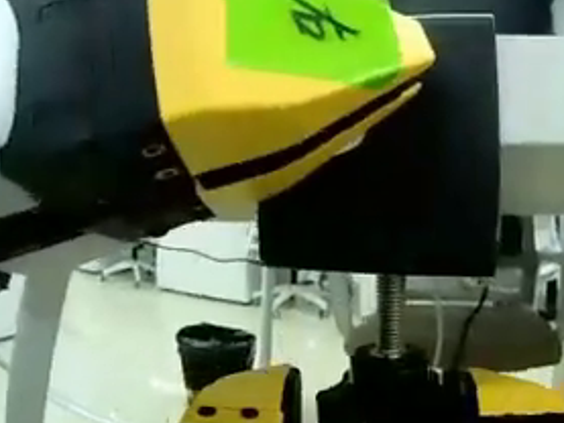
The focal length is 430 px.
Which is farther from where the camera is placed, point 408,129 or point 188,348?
point 188,348

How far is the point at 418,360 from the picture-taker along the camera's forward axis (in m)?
0.098

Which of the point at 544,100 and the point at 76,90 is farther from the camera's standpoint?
the point at 544,100

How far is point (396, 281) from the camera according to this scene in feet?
0.328

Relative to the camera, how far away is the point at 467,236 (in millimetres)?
75

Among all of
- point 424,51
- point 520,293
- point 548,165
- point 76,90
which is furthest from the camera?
point 520,293

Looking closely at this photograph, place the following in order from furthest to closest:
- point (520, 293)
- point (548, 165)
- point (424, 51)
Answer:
point (520, 293) > point (548, 165) > point (424, 51)

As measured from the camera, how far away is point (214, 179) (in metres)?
0.068

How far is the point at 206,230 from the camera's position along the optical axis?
9.773 feet

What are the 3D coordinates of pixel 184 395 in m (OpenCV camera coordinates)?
(-0.399, 0.694, 1.510)

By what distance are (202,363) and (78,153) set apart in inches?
52.33

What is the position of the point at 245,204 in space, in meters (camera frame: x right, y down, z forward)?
(-0.007, -0.001, 0.087)

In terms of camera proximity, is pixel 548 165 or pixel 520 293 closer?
pixel 548 165

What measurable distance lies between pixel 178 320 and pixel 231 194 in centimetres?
260.9

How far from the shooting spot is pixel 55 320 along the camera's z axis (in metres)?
0.479

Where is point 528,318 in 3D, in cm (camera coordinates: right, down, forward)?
(53.5, 25.7, 83.3)

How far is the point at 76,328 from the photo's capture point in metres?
2.130

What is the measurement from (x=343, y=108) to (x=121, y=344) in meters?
2.212

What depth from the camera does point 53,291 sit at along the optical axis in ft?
1.564

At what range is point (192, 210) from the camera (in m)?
0.078

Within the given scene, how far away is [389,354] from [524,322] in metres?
0.897
